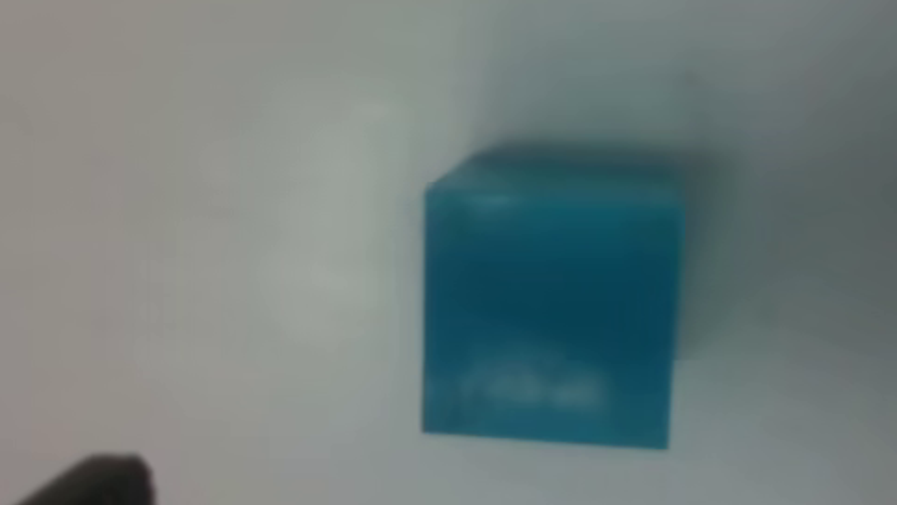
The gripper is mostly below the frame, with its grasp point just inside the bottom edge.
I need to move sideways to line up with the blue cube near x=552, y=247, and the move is 3 mm to the left.
